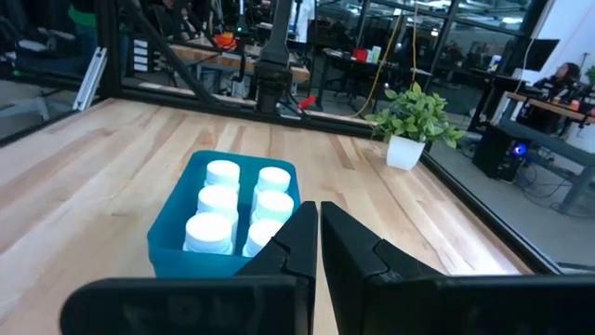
Before the grasp: does the white pot located at (405,149) fit within a 10 centimeters grip aperture? True or false?
=> True
The white pot located at (405,149) or the bottle located at (207,224), farther from camera?
=> The white pot is further away.
the bottle located at (207,224), width
=> Probably around 3.2 centimeters.
